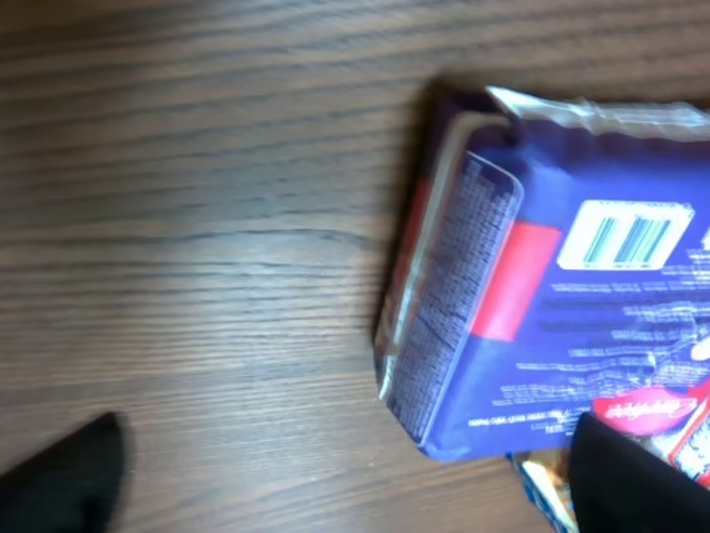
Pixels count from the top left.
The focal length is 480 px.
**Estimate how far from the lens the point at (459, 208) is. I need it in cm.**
12.9 cm

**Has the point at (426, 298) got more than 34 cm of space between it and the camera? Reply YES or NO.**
NO

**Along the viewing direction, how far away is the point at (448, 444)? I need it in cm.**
16.1 cm

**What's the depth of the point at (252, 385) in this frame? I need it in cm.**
20.9 cm

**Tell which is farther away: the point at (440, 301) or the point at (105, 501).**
the point at (440, 301)

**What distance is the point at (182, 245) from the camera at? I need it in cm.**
16.0 cm

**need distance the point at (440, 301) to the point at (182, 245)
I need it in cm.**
8.6 cm

